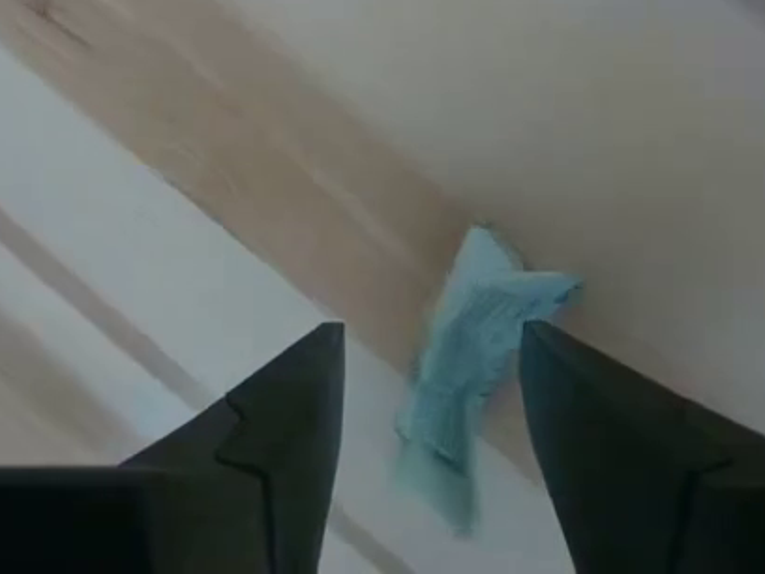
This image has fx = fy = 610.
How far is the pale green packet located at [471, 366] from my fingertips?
0.010 metres
